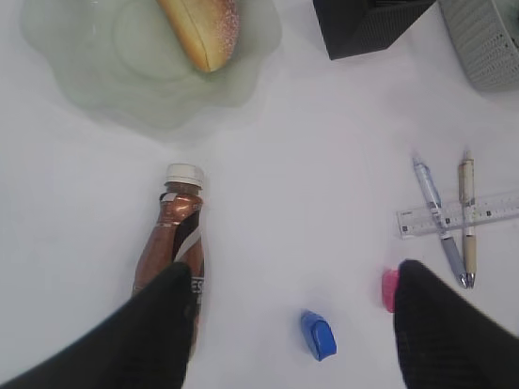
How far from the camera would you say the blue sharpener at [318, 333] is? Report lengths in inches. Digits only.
16.1
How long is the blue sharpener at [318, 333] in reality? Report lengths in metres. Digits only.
0.047
